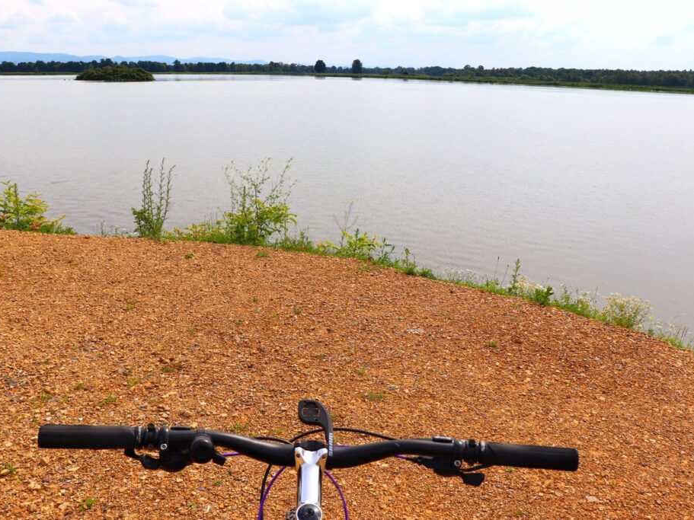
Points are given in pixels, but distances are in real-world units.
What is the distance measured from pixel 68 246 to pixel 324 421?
8089mm

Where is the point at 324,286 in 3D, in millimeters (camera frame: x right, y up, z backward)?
(-318, -383, -8307)

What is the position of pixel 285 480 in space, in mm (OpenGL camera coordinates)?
(-464, -1652, -4338)

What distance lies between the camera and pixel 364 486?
4324 mm

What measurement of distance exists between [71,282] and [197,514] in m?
4.78

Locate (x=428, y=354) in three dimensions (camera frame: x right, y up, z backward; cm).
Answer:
(91, -106, -650)

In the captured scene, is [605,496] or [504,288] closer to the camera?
[605,496]

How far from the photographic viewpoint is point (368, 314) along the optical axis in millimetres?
7434

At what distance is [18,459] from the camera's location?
424cm

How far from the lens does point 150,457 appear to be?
1.95 m

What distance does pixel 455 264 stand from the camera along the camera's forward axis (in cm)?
1334

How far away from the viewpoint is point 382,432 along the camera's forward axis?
4985 mm

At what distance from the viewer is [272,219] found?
10.6 metres

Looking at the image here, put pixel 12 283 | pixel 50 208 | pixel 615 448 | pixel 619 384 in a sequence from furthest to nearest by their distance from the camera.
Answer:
pixel 50 208 > pixel 12 283 > pixel 619 384 > pixel 615 448

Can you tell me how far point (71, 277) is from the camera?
25.5 feet

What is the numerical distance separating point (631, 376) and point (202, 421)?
4.62m

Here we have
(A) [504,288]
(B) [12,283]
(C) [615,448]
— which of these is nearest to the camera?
(C) [615,448]

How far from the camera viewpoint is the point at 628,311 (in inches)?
369

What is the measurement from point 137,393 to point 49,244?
495cm

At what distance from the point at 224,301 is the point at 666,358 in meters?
5.42

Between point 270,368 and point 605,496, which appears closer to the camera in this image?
point 605,496

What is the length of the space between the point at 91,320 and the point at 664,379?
6458 mm
